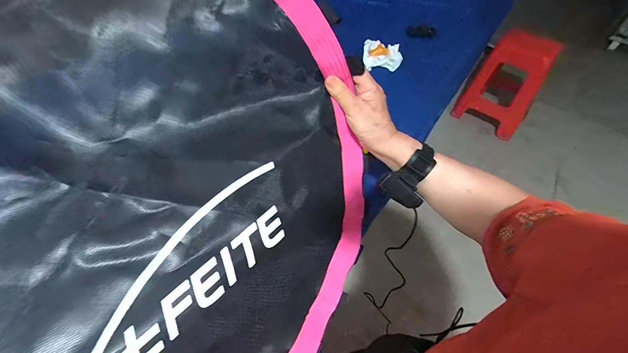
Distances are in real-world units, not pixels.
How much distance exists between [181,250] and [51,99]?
24.1 cm

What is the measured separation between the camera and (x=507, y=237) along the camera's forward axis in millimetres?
367

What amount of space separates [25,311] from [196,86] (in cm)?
31.1

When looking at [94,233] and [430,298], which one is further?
[430,298]

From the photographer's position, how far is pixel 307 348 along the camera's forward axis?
1.373 feet

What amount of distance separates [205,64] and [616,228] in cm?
48.0

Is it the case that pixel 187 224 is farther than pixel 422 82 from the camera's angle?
No

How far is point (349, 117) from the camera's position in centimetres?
42.5

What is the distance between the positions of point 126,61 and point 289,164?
0.811 feet

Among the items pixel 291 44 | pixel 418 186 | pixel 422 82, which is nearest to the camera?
pixel 291 44

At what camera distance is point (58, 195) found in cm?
34.5

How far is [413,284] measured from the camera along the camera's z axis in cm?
119.4

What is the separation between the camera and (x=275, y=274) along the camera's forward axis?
0.39 m

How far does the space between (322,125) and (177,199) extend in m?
0.23

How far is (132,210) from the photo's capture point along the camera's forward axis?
0.35 metres

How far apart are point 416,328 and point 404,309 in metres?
0.08

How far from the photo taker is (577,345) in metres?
0.20

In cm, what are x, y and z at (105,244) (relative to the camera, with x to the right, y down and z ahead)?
(-23.9, 7.8, 33.6)

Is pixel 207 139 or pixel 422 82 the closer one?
pixel 207 139

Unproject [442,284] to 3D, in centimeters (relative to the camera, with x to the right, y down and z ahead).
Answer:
(51.7, 43.5, 118.0)

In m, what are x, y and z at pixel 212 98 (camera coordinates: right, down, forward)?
(-0.141, -0.109, 0.407)

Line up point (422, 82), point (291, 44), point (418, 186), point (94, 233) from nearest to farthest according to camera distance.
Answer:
1. point (94, 233)
2. point (291, 44)
3. point (418, 186)
4. point (422, 82)

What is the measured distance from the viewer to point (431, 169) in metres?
0.43
